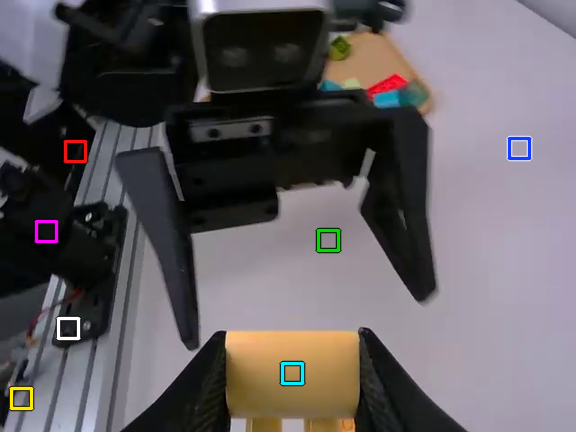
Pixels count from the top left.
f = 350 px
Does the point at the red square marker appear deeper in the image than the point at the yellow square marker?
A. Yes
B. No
A
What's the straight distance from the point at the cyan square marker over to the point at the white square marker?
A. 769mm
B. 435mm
B
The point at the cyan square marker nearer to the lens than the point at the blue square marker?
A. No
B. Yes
B
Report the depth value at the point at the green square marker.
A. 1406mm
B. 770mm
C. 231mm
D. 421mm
D
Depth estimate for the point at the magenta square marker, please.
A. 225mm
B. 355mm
B
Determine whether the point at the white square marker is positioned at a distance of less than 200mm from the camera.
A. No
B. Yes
A
